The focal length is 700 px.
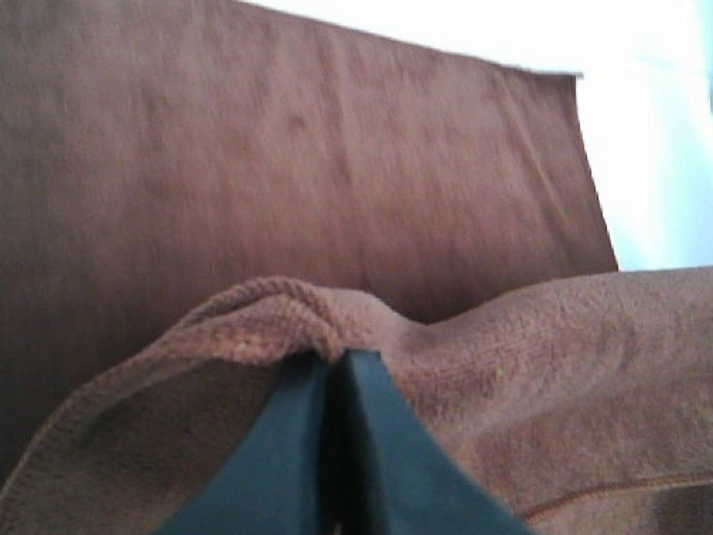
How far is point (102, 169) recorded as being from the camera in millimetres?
248

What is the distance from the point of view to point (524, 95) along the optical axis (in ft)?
1.298

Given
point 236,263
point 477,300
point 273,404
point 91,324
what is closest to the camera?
point 273,404

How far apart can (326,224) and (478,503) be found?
0.223 metres

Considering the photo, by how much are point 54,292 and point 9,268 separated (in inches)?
0.62

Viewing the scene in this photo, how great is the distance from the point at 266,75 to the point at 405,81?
79mm

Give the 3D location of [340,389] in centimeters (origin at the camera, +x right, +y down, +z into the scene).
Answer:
(-0.2, 1.8, 10.6)

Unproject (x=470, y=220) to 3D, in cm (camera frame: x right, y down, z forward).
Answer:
(5.5, -2.3, 34.2)

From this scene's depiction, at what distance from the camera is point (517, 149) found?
37.8 cm

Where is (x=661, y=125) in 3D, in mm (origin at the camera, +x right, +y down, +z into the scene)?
(200, -94, 465)

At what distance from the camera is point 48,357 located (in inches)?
8.68

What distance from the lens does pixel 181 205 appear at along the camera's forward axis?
0.260 meters

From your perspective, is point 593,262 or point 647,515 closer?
point 647,515

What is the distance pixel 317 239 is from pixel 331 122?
2.33 inches

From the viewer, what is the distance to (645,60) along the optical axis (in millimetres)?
480

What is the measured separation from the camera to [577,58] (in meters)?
0.437

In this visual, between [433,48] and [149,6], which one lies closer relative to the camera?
[149,6]

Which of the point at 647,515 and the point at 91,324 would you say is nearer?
the point at 91,324

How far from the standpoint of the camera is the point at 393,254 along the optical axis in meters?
0.309

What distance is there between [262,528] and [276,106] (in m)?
0.248

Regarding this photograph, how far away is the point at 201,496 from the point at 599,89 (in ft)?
1.382

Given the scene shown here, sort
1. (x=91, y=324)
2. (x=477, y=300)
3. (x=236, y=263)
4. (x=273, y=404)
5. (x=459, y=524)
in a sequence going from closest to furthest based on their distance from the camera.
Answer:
(x=459, y=524), (x=273, y=404), (x=91, y=324), (x=236, y=263), (x=477, y=300)

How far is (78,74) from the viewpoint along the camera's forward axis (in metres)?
0.253
